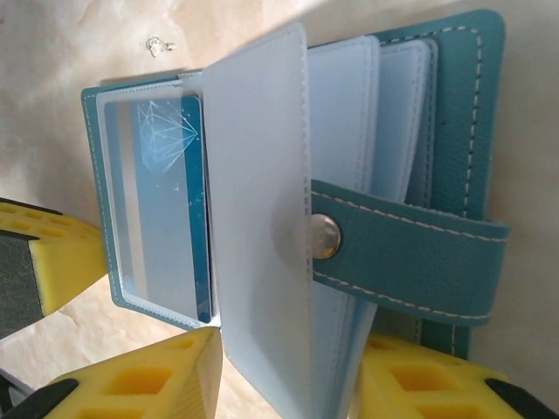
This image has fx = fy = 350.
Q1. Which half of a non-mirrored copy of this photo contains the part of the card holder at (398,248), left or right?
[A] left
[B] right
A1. B

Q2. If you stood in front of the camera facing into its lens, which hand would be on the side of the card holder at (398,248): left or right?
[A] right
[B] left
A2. B

